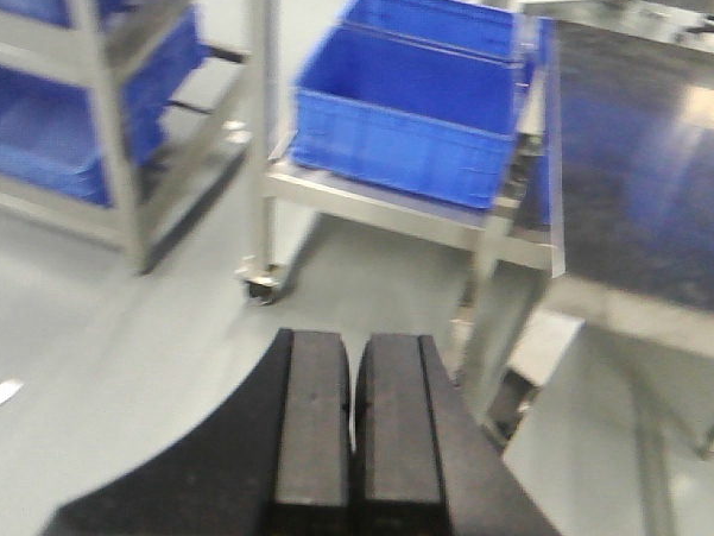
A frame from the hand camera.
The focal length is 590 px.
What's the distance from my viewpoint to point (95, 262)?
131.3 cm.
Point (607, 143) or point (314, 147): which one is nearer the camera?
Point (607, 143).
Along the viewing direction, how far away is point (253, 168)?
107.5 cm.
